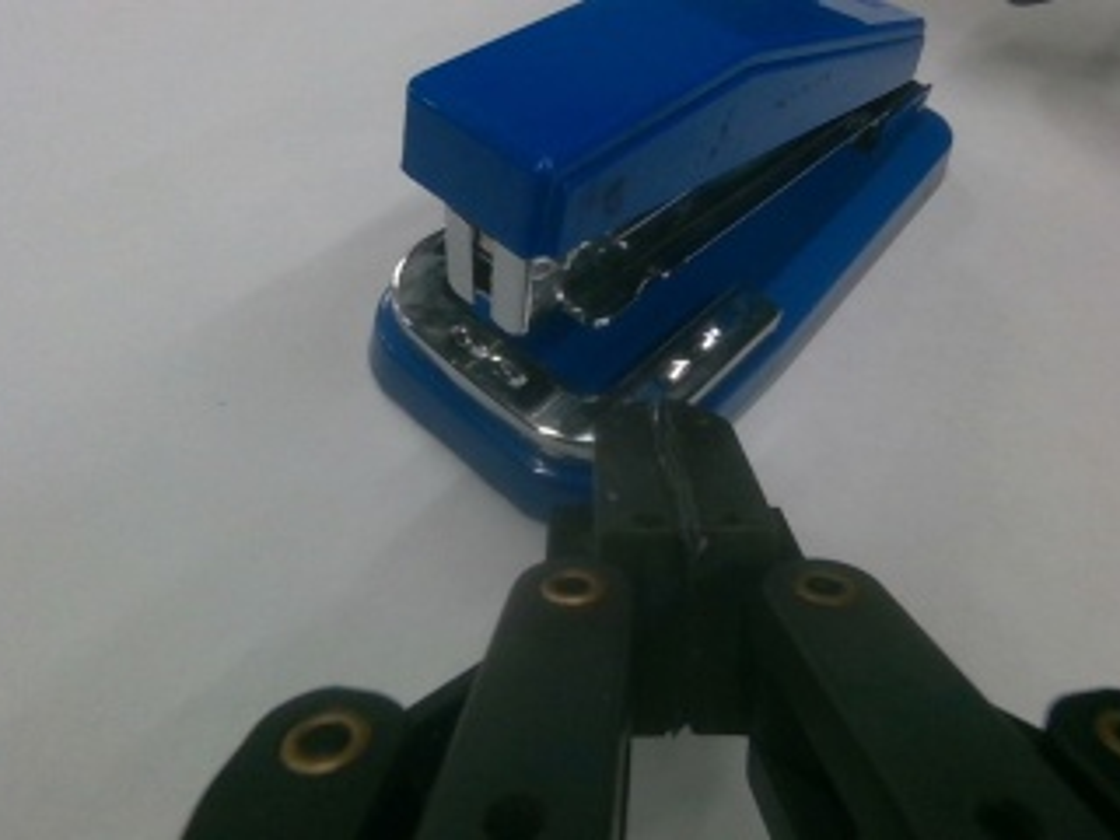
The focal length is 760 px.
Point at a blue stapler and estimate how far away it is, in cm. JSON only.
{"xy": [677, 152], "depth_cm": 9.5}
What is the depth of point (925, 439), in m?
0.133
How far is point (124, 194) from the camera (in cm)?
14.8
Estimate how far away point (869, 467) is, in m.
0.129
